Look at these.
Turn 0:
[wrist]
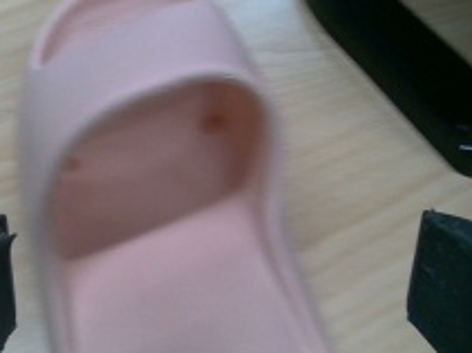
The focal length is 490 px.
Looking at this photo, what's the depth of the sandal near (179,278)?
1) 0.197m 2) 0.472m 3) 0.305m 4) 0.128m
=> 1
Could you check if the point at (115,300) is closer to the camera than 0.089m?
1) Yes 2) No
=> 2
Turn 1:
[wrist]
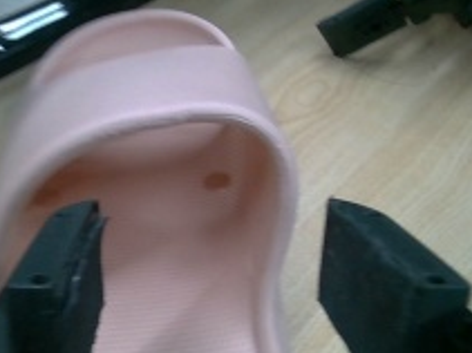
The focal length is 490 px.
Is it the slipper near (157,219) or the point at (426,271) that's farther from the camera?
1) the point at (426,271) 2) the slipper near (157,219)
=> 2
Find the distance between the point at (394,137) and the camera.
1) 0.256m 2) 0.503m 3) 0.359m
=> 1
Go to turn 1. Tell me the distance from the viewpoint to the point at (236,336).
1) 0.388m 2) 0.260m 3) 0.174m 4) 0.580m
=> 3
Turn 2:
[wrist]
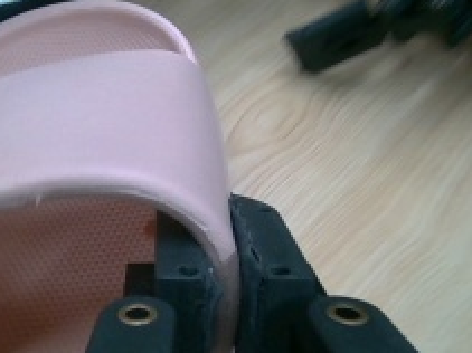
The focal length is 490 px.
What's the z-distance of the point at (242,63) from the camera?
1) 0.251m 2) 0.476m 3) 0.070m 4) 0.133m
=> 1
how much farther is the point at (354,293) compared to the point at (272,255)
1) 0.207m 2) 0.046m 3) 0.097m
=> 3
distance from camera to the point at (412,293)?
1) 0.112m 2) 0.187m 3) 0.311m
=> 2
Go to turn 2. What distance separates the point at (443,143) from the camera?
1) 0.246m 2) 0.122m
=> 1
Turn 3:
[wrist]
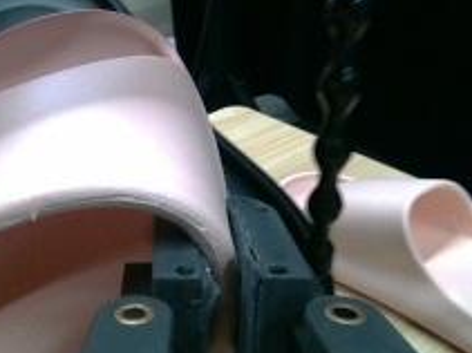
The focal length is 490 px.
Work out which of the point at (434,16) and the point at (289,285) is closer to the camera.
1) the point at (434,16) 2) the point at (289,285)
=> 2
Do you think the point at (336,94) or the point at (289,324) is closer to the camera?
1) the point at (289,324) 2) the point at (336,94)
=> 1
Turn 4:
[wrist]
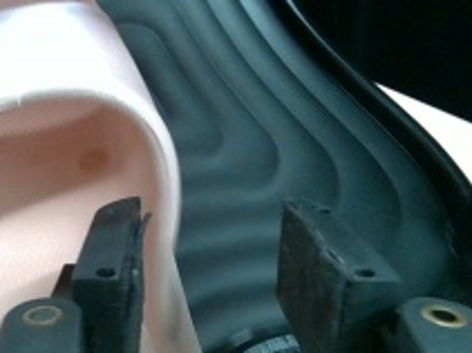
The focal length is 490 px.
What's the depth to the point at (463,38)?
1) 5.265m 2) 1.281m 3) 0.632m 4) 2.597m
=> 2
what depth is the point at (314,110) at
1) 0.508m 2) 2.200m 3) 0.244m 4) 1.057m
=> 3
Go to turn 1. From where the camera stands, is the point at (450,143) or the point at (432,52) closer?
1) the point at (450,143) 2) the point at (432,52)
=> 1
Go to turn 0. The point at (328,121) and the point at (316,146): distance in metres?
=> 0.017m
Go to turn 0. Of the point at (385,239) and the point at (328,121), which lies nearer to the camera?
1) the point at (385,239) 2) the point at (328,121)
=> 1
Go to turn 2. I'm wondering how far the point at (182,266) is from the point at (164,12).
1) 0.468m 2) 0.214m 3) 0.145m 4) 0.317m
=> 2
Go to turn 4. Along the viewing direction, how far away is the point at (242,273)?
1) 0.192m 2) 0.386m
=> 1
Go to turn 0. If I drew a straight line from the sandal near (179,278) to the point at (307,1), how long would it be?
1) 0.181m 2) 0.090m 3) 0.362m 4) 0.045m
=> 1
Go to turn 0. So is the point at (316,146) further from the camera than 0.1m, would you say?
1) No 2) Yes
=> 2
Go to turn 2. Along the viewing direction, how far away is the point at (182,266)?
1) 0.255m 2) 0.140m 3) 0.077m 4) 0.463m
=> 3
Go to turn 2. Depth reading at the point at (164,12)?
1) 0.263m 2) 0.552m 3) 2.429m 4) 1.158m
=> 1
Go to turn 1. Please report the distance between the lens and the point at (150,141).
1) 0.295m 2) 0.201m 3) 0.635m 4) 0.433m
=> 2
